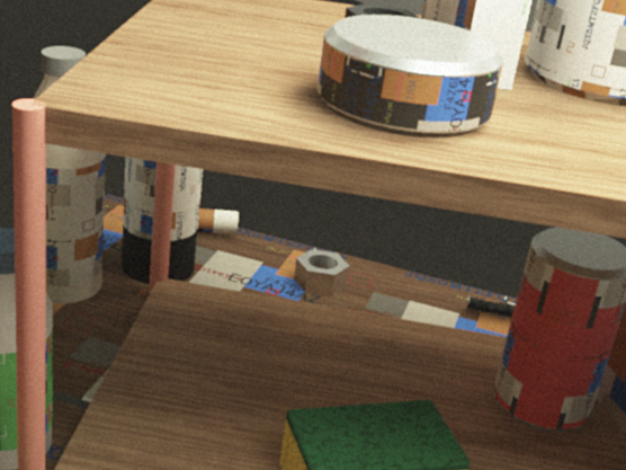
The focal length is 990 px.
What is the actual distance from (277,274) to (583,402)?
0.29 meters

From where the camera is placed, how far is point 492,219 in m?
2.56

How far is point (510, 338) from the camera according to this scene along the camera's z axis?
25.78 inches

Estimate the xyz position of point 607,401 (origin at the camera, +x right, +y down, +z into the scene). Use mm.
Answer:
(202, 114, 683)

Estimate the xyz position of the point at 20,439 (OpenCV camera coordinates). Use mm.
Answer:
(-149, 104, 501)

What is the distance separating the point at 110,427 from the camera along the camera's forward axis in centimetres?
60.1

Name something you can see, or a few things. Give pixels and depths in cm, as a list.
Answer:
- sponge (372, 463): 53.9 cm
- can (563, 327): 61.8 cm

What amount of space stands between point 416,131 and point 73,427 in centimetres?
31.3

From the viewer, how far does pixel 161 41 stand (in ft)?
1.76

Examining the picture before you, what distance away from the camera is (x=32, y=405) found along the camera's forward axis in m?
0.49

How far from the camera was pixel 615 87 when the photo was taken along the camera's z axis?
0.52 meters

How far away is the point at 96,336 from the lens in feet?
2.35

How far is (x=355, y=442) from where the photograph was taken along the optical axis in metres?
0.55
